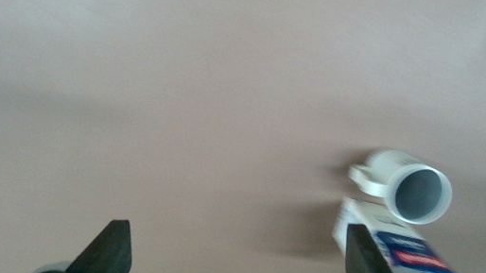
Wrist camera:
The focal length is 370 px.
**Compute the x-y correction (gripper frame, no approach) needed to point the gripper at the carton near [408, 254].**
Move 18.8cm right and 14.3cm down.

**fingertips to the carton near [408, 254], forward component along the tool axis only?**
26.6cm in the pointing direction.

